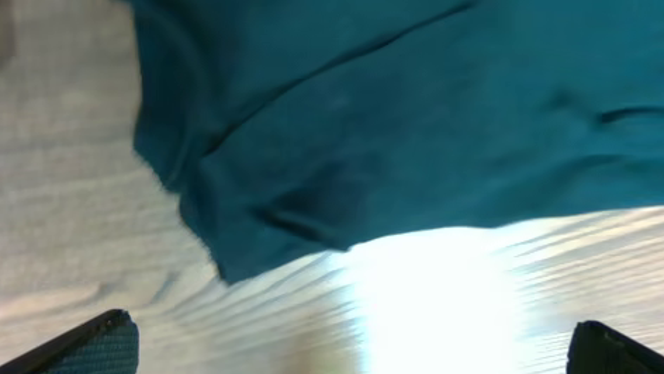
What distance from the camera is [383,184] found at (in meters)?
0.231

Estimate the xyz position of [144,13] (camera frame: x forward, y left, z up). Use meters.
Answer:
(0.178, 0.072, 0.067)

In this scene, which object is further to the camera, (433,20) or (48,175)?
(48,175)

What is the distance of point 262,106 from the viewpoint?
0.202 m

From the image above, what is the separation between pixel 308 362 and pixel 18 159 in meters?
0.206

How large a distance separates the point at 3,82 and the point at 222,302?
15.5cm

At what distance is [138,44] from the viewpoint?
0.185 m

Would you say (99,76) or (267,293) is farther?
(267,293)

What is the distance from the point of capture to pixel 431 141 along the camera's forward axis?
218mm

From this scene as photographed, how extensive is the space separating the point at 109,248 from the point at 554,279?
0.261 metres

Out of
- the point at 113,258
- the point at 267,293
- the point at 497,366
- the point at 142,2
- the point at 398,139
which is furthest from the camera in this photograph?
the point at 497,366

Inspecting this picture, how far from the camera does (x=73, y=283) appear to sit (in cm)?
25.6

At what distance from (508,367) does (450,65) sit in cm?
24.5

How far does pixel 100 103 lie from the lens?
198mm

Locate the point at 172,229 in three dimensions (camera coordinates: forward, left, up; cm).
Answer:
(24.0, 8.2, -2.2)

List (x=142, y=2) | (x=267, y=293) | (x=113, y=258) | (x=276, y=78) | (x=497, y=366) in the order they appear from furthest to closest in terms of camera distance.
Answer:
(x=497, y=366), (x=267, y=293), (x=113, y=258), (x=276, y=78), (x=142, y=2)

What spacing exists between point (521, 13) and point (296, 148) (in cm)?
11.4

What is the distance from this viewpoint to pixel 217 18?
0.590 ft

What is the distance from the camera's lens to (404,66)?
19.5cm

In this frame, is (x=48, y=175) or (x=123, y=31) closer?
(x=123, y=31)

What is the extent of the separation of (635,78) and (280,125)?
6.56 inches

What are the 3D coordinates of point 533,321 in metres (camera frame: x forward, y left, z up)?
(0.304, -0.137, -0.091)

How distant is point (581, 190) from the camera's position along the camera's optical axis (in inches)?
9.32
